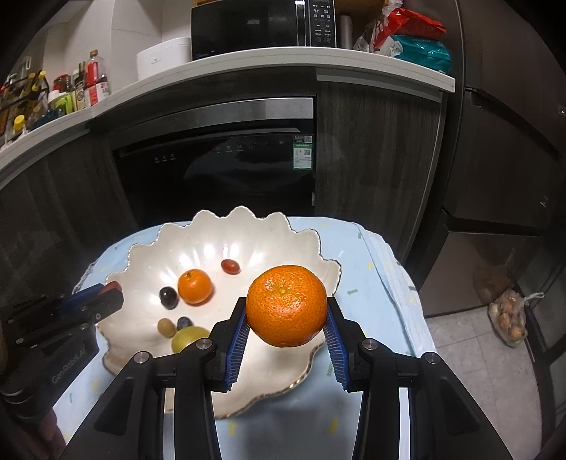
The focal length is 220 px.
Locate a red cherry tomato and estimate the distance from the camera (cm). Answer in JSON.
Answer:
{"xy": [230, 265], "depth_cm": 29.3}

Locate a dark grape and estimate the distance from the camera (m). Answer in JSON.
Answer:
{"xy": [168, 296], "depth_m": 0.245}

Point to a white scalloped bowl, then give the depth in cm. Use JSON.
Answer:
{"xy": [148, 262], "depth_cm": 26.9}

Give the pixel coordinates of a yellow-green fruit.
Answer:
(189, 337)

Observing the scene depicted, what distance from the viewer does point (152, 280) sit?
10.45 inches

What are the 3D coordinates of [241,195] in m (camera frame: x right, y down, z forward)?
(-0.116, -0.127, 0.551)

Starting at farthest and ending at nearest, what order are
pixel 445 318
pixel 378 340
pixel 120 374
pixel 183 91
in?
1. pixel 445 318
2. pixel 183 91
3. pixel 378 340
4. pixel 120 374

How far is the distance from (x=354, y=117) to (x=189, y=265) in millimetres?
443

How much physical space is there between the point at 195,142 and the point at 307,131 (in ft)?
0.886

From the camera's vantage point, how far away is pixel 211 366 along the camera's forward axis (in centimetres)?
6.6

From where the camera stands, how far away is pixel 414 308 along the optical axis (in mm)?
241

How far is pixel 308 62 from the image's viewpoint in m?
0.312

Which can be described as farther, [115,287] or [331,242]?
[331,242]

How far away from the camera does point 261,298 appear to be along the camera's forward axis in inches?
3.91

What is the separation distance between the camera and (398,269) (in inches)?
11.59

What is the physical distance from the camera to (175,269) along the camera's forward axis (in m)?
0.293

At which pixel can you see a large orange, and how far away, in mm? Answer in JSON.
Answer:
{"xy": [286, 306], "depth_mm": 94}

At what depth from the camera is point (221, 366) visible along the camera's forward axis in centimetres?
6.7

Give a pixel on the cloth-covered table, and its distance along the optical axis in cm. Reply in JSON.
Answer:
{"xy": [374, 293], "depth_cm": 26.5}

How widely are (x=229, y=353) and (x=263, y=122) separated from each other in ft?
1.556

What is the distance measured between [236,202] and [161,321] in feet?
1.329

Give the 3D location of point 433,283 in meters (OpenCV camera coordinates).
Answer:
(0.466, 0.126, 0.565)

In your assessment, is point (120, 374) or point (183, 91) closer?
point (120, 374)
